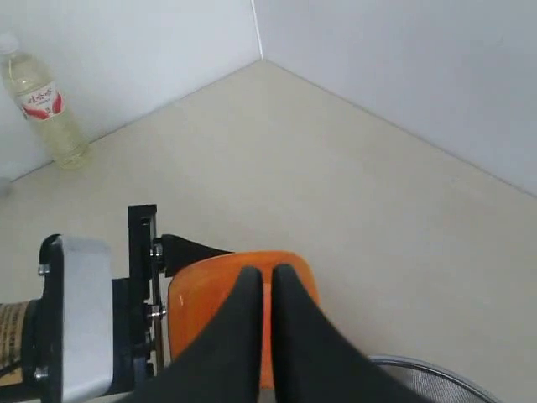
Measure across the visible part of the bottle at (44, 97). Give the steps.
Actual size ≈ 6.3 cm
Opposite edges: (22, 112), (57, 89)
Size in the image = √((57 - 22)² + (112 - 89)²) = 42 px
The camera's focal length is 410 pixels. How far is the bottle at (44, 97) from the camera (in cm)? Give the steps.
Distance from the camera = focal length × actual size / size in the image = 410 × 6.3 / 42 = 61.5 cm
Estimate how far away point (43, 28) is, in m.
0.63
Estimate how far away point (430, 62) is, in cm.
52.3
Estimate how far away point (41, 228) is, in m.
0.64
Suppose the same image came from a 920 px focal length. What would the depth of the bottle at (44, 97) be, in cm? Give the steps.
Distance from the camera = focal length × actual size / size in the image = 920 × 6.3 / 42 = 138.0 cm
